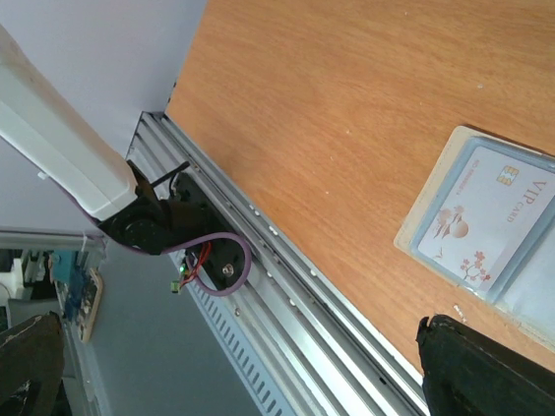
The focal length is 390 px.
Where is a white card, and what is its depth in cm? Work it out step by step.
Pixel: (499, 196)
Opposite edges: (453, 273), (521, 161)
Size in pixels = √((521 - 453)² + (273 - 161)²) = 131 px
True size ≈ 8.5 cm
Depth = focal length × true size / size in pixels = 390 × 8.5 / 131 = 25.3 cm
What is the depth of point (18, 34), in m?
0.574
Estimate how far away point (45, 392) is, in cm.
8.7
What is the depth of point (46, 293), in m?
1.220
